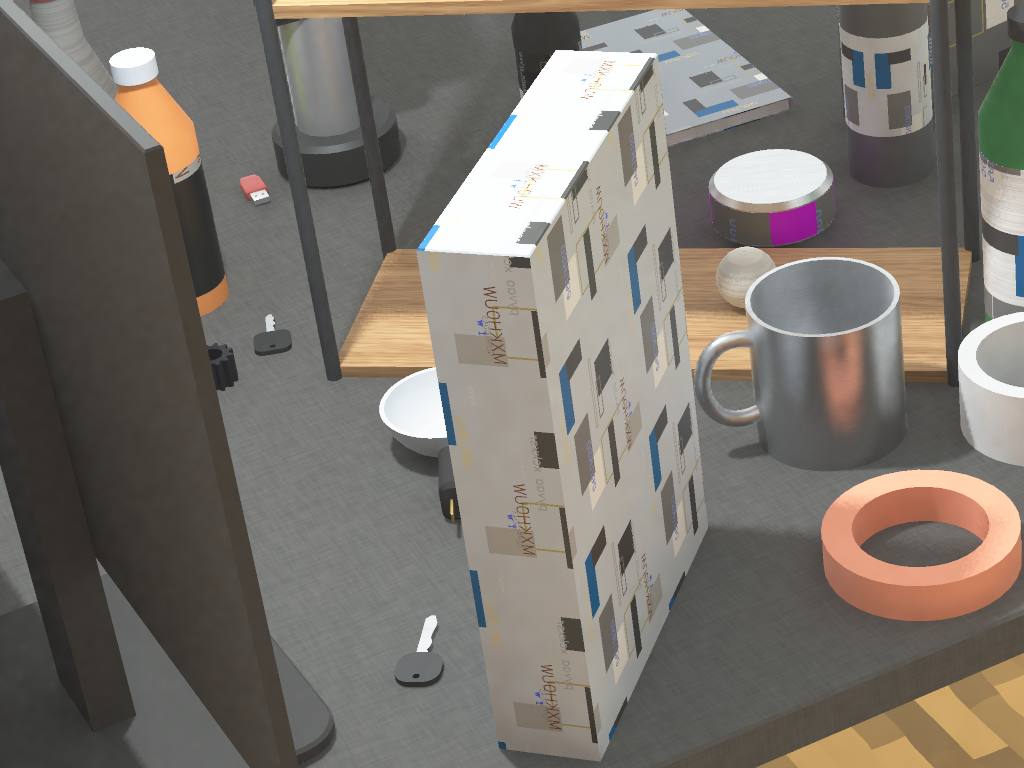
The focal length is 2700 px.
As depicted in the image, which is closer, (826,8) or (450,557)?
(450,557)

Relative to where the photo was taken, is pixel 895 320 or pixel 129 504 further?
pixel 895 320

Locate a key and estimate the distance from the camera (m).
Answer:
(421,661), 1.492 m

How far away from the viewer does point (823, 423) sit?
158.4cm

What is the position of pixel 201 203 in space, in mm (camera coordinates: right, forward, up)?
(-209, 1820, 122)

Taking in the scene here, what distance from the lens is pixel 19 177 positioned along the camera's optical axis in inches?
49.55

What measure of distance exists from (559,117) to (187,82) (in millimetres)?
867

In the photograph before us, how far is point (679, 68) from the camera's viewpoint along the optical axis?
2056mm

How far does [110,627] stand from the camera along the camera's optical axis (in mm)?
1440

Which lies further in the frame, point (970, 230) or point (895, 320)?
point (970, 230)

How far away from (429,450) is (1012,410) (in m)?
0.350

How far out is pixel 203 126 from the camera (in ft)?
6.887

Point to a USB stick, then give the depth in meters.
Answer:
(254, 189), 1.982 meters

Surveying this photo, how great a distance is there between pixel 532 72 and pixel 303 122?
0.569ft

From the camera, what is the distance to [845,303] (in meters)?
1.638

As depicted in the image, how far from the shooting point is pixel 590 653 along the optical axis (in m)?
1.376

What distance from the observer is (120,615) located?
1.553 metres

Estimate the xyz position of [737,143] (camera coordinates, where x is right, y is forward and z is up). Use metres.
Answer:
(0.164, 1.965, 0.175)

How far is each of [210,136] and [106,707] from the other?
721 millimetres
